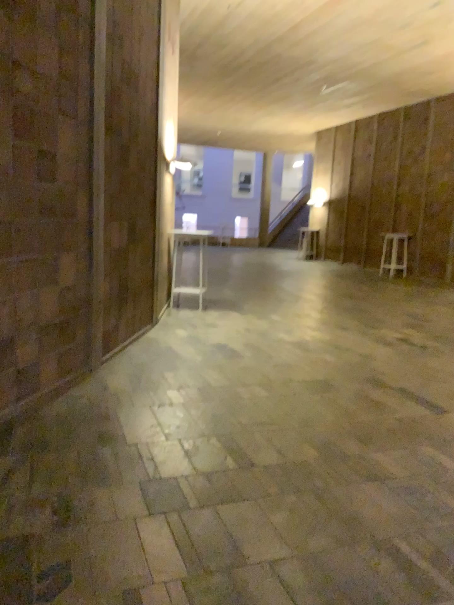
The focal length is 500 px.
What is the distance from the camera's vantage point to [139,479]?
8.89 feet

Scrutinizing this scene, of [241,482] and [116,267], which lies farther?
[116,267]

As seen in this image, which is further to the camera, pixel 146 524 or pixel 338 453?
pixel 338 453

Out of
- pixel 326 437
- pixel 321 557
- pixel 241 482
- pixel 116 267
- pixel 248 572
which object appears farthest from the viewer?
pixel 116 267

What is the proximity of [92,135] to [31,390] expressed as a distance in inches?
82.3

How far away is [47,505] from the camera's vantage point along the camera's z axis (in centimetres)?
242

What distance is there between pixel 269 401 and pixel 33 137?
2.60 meters

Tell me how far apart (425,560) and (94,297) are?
10.5ft

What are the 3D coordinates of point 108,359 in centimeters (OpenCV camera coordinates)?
(-110, 59, 471)

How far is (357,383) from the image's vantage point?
449 cm

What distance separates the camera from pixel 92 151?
164 inches

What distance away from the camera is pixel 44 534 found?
2.20 metres

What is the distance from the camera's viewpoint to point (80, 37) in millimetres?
3846

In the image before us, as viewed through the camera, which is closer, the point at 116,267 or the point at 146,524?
the point at 146,524

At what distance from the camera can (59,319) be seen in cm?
390

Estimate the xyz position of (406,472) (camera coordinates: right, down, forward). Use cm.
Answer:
(106, 103, 294)

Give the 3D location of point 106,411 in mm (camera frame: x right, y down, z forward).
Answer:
(-858, 828, 3611)

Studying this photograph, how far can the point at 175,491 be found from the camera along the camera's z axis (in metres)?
2.62

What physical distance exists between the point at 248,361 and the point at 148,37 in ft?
10.9

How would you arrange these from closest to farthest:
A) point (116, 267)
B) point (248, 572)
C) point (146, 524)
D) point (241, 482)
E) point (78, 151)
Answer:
point (248, 572), point (146, 524), point (241, 482), point (78, 151), point (116, 267)

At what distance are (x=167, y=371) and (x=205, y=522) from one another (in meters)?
2.22

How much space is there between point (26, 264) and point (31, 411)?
40.6 inches

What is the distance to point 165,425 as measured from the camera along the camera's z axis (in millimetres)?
3465
